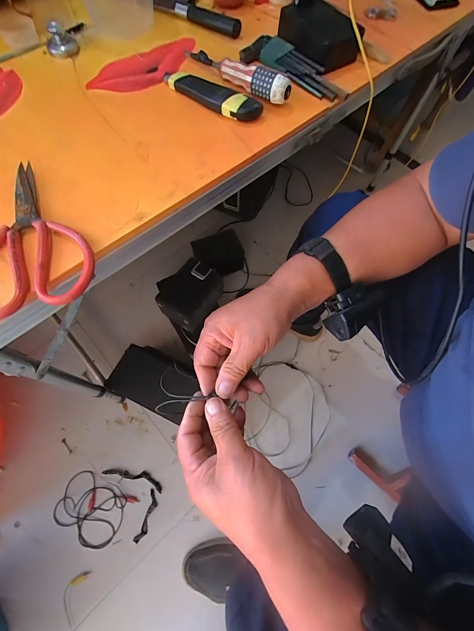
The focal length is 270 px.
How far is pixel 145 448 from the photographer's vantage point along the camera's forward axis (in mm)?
691

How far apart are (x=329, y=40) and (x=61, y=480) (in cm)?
100.6

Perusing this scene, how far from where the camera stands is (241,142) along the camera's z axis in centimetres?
35.1

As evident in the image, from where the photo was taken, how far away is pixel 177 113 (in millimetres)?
364

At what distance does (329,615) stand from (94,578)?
667 millimetres

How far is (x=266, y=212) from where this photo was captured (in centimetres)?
96.1

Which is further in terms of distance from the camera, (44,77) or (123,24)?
(123,24)

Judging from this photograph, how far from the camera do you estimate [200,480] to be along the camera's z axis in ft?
0.738

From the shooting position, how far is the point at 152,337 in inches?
30.77

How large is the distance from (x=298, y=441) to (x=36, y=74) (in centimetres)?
89.3

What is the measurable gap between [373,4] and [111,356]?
0.932 metres

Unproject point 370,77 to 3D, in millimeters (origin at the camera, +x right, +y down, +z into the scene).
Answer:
(202, -360, 405)

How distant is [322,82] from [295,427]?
735mm

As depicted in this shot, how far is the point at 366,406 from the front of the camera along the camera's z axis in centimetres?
75.1

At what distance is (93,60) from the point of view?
1.383 feet

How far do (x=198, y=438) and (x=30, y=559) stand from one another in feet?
2.266

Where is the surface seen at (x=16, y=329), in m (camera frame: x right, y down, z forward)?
(-0.226, 0.015, 0.275)

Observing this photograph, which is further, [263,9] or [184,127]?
[263,9]

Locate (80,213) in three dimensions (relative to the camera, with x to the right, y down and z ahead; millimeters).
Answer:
(-174, -113, 299)

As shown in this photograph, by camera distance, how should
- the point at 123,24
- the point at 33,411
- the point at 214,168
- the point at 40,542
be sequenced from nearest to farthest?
1. the point at 214,168
2. the point at 123,24
3. the point at 40,542
4. the point at 33,411

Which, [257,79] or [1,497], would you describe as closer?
[257,79]

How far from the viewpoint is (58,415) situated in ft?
2.324

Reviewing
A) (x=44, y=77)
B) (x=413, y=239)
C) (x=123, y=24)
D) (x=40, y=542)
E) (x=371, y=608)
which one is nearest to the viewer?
(x=371, y=608)
